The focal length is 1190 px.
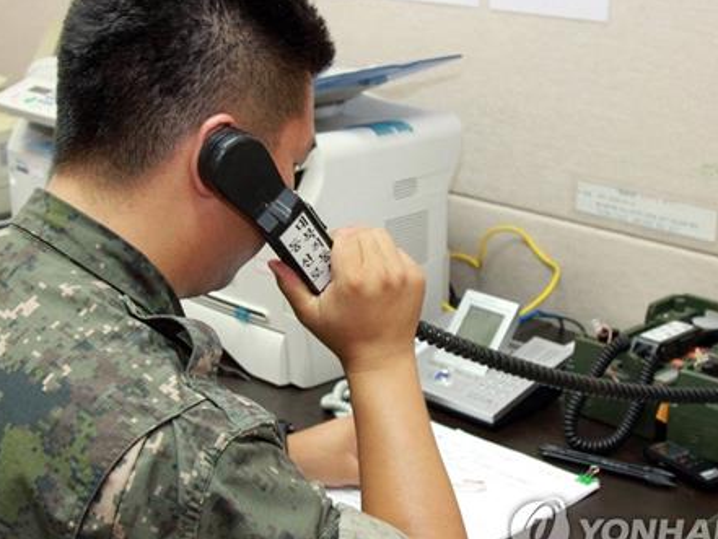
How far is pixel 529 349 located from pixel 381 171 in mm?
324

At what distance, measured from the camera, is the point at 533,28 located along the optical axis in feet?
6.02

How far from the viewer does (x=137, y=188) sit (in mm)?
1021

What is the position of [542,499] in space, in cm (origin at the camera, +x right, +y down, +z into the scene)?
(21, 26, 135)

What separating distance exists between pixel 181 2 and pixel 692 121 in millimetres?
927

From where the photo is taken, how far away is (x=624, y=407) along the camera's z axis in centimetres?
151

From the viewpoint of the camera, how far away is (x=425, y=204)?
1774 mm

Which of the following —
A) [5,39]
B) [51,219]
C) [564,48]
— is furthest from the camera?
[5,39]

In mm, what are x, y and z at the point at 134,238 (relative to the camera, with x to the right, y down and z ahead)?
(-193, -27, 1023)

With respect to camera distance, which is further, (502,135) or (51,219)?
(502,135)

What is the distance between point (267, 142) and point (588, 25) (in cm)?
85

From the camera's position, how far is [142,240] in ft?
3.36

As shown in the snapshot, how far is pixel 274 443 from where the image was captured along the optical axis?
0.96 m

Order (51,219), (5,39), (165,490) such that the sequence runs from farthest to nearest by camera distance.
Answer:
(5,39) > (51,219) > (165,490)

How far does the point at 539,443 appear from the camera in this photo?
4.93 feet

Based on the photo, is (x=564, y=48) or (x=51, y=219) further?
(x=564, y=48)

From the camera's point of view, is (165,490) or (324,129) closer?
(165,490)

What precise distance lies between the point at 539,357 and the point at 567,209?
331 mm

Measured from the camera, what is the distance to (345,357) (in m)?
1.13

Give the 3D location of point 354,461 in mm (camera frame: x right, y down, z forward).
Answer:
(-5, 218, 1355)

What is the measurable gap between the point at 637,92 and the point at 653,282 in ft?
0.94

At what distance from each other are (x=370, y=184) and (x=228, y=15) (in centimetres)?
66

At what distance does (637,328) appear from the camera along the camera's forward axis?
61.9 inches
